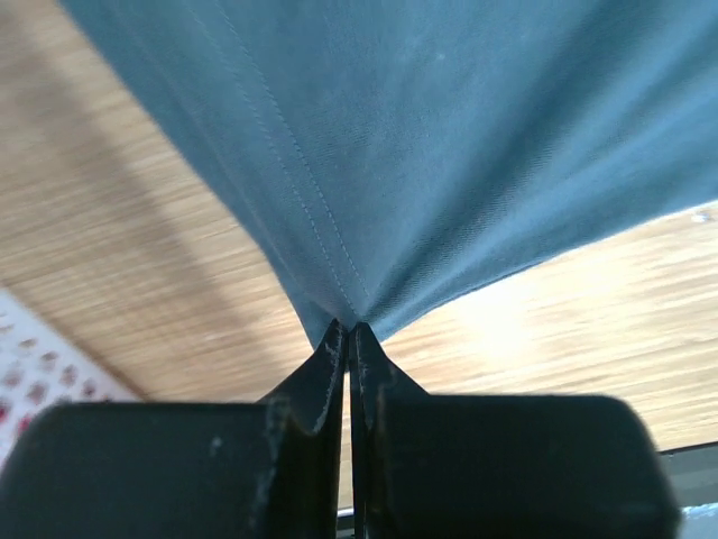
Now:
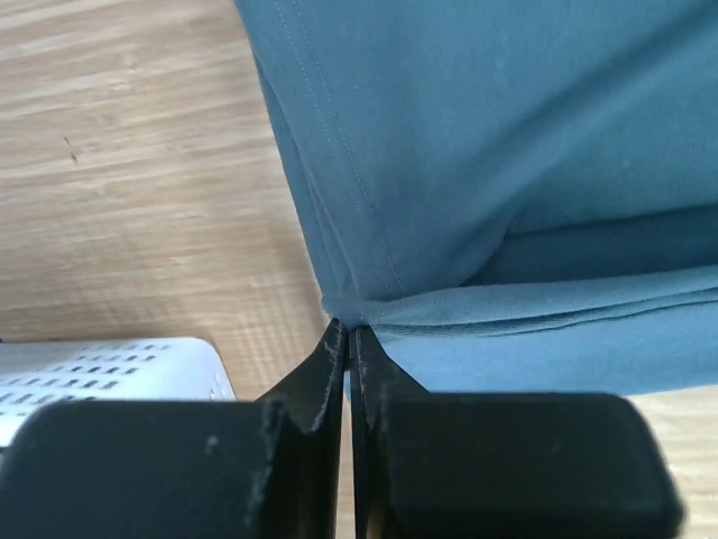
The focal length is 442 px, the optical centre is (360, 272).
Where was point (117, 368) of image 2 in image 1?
out of view
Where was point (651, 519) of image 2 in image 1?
on the gripper
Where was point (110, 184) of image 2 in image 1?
out of view
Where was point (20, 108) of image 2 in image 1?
out of view
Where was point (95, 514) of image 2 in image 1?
on the gripper
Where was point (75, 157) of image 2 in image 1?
out of view
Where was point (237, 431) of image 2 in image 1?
on the gripper
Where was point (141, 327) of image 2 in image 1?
out of view
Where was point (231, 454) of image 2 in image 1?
on the gripper
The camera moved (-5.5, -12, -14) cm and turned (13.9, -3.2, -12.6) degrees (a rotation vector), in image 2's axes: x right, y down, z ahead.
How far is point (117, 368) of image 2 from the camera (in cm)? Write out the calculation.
In image 1: out of view, so can't triangulate
Depth ≈ 21.3 cm
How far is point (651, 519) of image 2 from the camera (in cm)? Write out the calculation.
In image 1: it moves with the camera, so can't triangulate
Depth ≈ 2.9 cm
